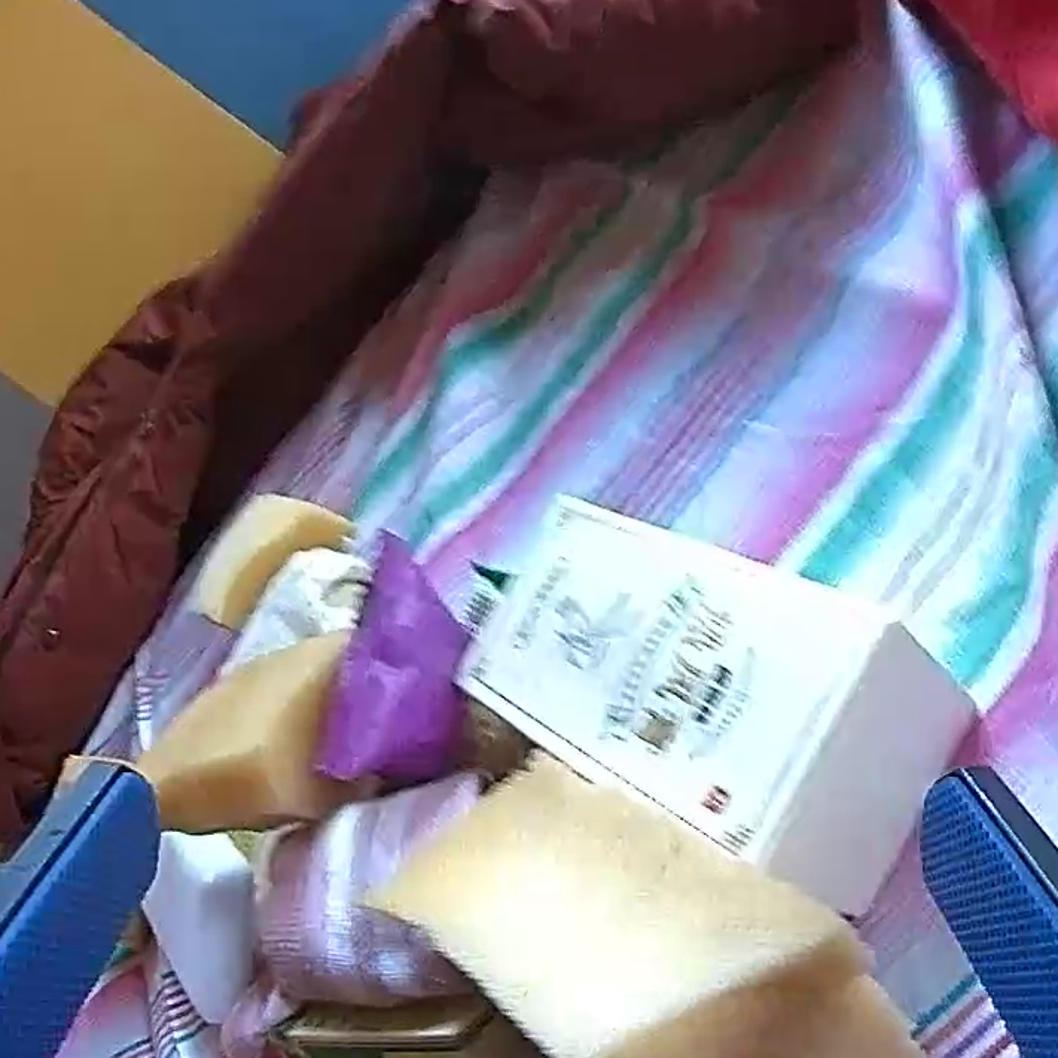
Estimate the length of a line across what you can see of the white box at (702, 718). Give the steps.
True span: about 4.7 cm
Endpoints: (656, 805), (780, 573)
Apparent span = sqrt((780 - 656)^2 + (805 - 573)^2) = 263 px
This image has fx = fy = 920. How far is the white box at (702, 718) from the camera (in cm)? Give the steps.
Distance = focal length * true span / apparent span = 920 * 4.7 / 263 = 16.4 cm
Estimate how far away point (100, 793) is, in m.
0.094
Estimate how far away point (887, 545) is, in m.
0.201
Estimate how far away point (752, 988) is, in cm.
10.9
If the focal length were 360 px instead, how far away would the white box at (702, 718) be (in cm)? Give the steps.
Distance = focal length * true span / apparent span = 360 * 4.7 / 263 = 6.4 cm
